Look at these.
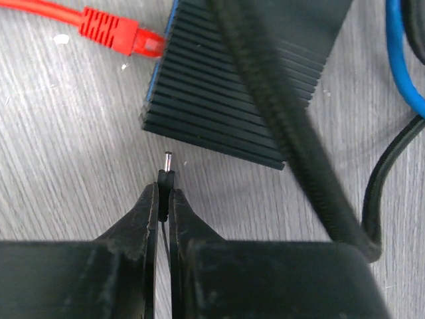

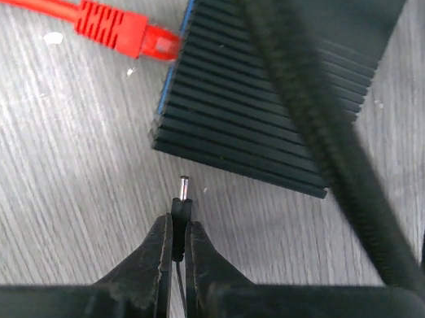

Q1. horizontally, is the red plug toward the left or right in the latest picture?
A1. Left

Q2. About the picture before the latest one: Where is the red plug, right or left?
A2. Left

